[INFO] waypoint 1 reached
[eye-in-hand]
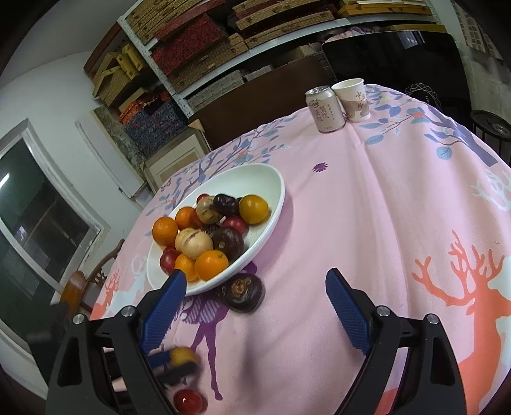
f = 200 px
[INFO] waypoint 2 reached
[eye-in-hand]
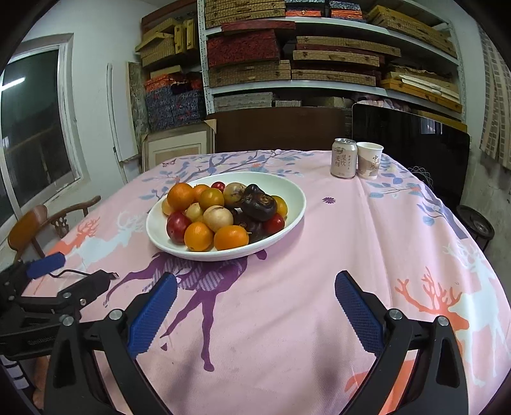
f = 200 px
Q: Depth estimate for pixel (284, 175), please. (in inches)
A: 18.3
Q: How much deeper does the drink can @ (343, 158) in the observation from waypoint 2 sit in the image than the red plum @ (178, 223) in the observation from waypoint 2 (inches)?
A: 6.4
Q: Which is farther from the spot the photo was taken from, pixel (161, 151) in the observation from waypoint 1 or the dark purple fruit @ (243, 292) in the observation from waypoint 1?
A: pixel (161, 151) in the observation from waypoint 1
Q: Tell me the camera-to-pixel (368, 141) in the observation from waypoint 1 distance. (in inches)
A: 10.7
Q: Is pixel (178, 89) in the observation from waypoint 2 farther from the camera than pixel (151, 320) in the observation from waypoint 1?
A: yes
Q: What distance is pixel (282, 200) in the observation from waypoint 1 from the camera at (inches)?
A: 8.7
